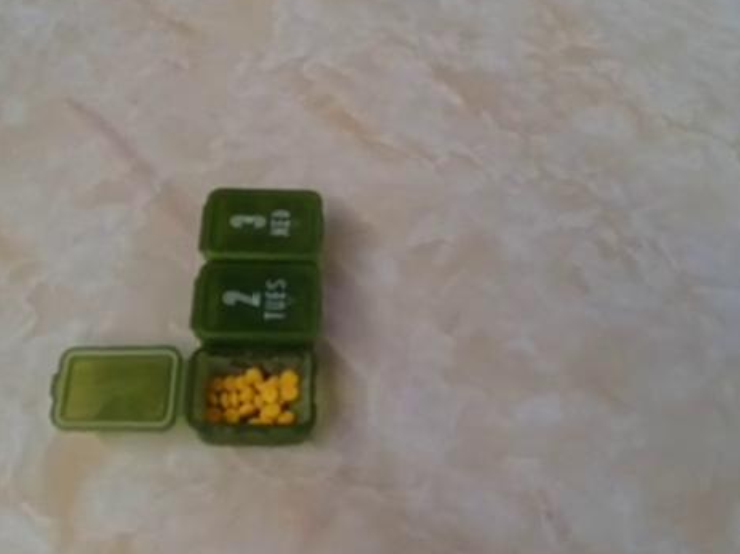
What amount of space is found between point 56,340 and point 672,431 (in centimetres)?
21.6

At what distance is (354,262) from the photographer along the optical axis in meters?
0.30

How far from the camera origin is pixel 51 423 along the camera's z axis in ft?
0.84

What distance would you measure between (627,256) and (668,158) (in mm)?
57

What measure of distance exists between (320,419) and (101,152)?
0.478ft

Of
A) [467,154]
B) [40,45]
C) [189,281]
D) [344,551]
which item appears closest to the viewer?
[344,551]

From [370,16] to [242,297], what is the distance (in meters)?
0.17

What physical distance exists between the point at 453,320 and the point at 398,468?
58 millimetres

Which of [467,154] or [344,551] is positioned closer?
[344,551]

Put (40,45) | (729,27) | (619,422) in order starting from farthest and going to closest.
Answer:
1. (729,27)
2. (40,45)
3. (619,422)

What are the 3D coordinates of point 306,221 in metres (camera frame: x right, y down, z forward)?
(-0.021, -0.019, 0.274)

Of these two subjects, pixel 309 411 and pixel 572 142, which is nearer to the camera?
pixel 309 411

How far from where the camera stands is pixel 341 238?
0.30 metres

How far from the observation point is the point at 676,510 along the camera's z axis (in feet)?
0.83

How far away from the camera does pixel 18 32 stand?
35.6 cm

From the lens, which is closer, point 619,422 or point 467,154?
point 619,422

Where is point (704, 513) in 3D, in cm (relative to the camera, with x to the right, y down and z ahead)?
(11.1, 7.7, 25.3)

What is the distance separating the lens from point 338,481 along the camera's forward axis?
253 millimetres

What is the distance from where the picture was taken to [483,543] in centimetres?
24.5

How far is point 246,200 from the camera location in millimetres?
277

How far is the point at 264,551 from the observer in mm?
240

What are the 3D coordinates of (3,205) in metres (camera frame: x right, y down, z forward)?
(-0.145, -0.029, 0.304)

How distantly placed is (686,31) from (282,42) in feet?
0.64
